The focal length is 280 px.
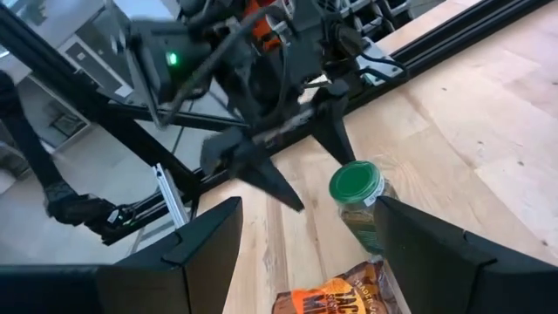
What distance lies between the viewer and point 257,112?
10.43 inches

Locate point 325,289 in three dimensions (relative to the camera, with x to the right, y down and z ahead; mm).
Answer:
(46, 132, 285)

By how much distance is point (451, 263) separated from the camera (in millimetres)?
65

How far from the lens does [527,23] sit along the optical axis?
39.5cm

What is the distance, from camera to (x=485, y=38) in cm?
42.0

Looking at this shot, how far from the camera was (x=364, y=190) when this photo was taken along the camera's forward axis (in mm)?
223

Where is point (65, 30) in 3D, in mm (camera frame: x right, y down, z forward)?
(-3230, -1936, 4199)

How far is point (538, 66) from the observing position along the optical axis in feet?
1.107

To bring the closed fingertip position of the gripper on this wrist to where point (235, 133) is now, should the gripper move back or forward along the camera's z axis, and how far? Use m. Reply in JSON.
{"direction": "forward", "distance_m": 0.134}

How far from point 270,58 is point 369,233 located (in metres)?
0.174

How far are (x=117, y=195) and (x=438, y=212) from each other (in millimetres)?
3373

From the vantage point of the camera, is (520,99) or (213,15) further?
(520,99)

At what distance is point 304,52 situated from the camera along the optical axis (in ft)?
0.789

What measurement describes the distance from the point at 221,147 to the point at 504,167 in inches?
11.00

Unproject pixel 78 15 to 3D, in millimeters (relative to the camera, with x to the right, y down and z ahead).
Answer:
(-3004, -2129, 4139)

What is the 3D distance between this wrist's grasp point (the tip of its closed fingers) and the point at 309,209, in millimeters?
286

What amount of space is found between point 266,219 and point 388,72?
30.4cm

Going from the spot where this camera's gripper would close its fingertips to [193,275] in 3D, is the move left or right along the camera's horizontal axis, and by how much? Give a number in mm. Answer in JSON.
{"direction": "left", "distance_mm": 30}

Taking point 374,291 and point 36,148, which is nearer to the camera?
point 374,291

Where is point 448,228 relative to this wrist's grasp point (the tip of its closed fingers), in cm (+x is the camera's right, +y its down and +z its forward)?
(3.4, 0.0, -3.4)

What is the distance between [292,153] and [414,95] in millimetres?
214

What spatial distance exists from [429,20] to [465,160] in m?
0.354

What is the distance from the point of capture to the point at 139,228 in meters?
0.642

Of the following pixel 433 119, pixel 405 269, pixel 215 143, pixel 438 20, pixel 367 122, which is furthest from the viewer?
pixel 438 20

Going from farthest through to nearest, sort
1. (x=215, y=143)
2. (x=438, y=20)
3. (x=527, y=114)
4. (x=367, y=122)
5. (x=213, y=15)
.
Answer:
(x=438, y=20)
(x=367, y=122)
(x=527, y=114)
(x=213, y=15)
(x=215, y=143)

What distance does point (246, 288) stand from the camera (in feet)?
1.176

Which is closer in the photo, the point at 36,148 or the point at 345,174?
the point at 345,174
